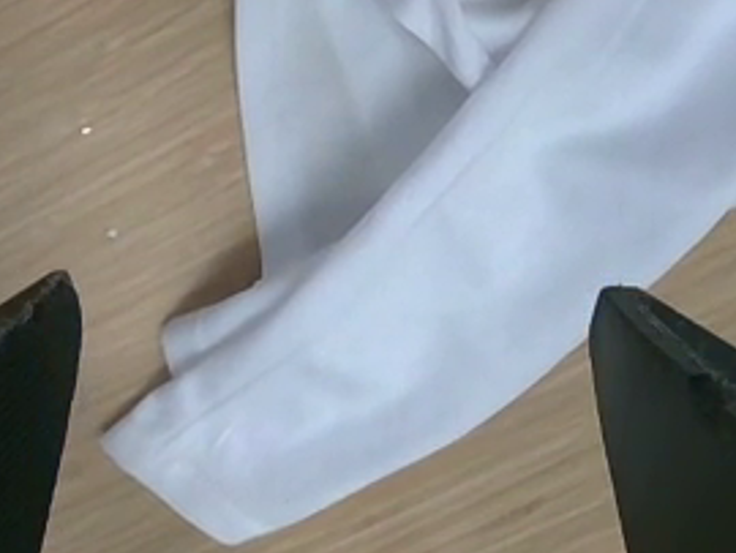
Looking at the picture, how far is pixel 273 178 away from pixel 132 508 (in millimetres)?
146

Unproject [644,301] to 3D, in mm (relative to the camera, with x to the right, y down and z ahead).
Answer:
(35, 3, 137)

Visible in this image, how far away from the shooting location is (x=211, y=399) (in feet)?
1.24

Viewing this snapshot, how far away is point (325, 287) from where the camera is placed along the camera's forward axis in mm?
338

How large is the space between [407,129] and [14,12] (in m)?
0.13

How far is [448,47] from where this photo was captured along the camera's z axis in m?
0.31

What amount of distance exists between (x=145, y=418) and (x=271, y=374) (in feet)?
0.19

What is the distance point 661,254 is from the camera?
0.34 m

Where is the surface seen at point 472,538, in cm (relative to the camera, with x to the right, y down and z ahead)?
(4.2, 10.4, 44.2)

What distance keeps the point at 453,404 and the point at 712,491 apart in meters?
0.28

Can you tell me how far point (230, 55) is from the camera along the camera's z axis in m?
0.34

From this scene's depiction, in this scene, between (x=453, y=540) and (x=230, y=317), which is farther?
(x=453, y=540)

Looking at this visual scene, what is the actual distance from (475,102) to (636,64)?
5.0 cm

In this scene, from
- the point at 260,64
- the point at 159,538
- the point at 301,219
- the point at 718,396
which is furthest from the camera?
the point at 159,538

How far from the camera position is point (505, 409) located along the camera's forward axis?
41.5 cm

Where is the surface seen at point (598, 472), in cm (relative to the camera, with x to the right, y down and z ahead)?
(9.1, 7.7, 43.4)

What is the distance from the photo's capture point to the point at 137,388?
15.53 inches

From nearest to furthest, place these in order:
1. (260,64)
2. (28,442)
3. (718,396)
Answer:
1. (718,396)
2. (28,442)
3. (260,64)

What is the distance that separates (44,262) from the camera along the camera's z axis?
1.203 feet

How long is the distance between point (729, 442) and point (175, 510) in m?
0.35

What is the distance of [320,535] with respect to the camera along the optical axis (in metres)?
0.43

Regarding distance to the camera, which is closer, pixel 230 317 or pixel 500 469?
pixel 230 317

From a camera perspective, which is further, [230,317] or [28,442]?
[230,317]
